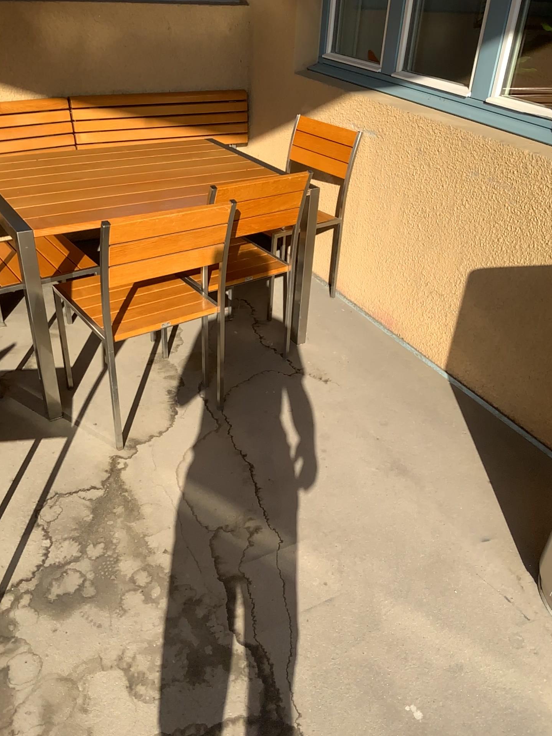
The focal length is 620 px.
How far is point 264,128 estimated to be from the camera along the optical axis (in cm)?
368

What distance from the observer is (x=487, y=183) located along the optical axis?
7.62 ft

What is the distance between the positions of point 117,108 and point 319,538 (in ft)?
8.94

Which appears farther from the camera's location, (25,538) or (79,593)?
(25,538)

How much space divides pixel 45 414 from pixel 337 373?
122 centimetres

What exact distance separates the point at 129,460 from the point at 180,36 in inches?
102

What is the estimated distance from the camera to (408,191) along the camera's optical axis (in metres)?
2.73

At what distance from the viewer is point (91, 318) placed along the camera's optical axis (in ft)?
7.33

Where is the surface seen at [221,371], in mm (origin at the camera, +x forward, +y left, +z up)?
(2677, 237, -13)

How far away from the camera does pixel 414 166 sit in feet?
8.73

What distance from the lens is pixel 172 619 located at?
165 cm

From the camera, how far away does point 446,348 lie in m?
2.73

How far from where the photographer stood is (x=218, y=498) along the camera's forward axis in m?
2.04

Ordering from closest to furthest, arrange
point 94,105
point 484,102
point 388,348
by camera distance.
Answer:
point 484,102 → point 388,348 → point 94,105

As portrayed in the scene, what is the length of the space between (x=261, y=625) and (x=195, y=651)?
187 mm

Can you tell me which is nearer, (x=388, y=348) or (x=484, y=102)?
(x=484, y=102)

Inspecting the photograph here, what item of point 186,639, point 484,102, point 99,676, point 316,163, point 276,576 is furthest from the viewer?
point 316,163

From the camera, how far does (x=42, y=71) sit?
3230 millimetres

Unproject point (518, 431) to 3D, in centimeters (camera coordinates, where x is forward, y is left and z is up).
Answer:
(244, -96, -25)

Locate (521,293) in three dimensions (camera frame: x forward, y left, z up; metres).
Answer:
(2.29, -0.91, 0.28)

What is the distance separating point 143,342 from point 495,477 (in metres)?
1.61

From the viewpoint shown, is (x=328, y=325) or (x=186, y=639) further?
(x=328, y=325)

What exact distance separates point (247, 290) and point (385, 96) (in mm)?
1152
